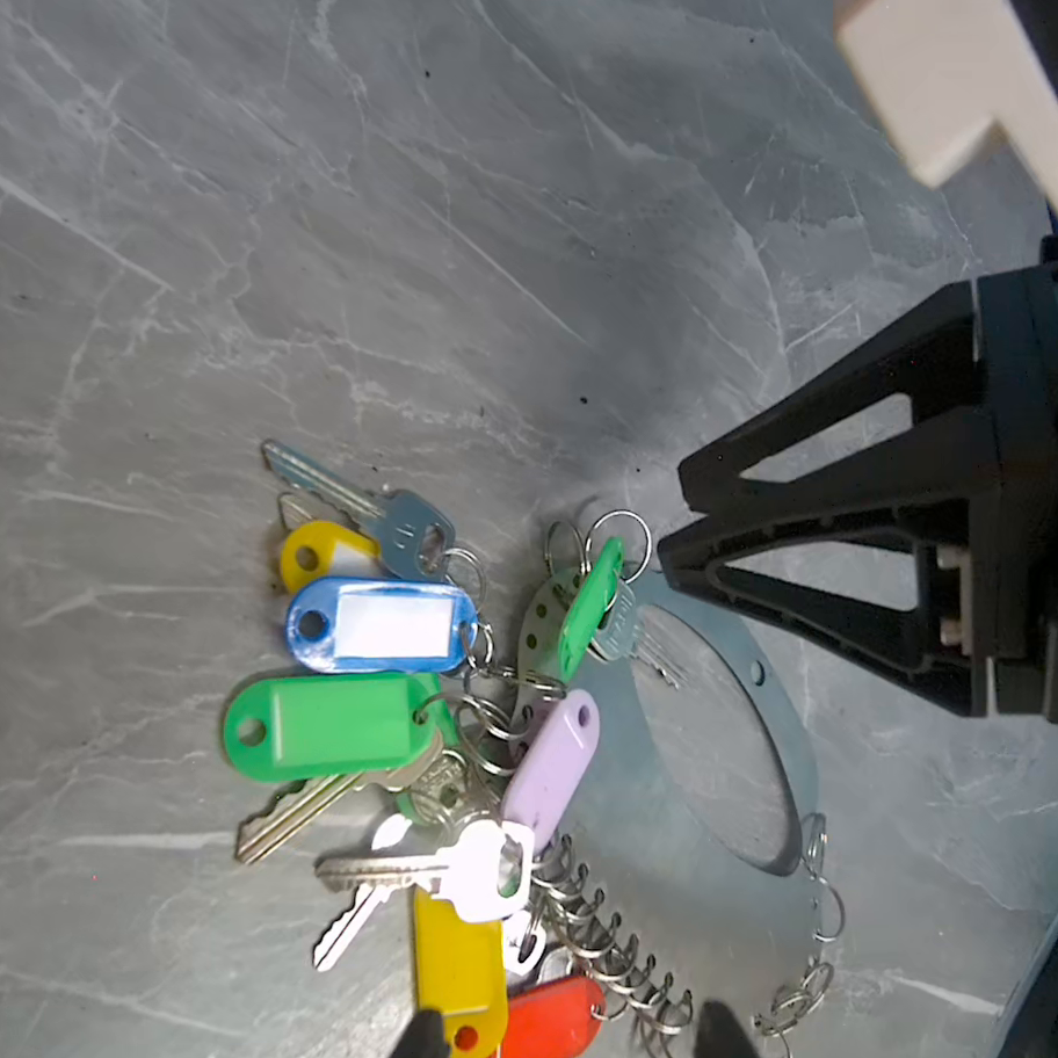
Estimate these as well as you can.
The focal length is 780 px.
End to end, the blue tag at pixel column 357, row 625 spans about 4.7 cm.
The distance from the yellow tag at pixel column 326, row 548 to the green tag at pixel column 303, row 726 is 4.0 cm.
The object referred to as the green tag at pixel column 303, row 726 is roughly 5.4 cm long.
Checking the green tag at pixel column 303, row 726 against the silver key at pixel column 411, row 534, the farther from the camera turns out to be the silver key.
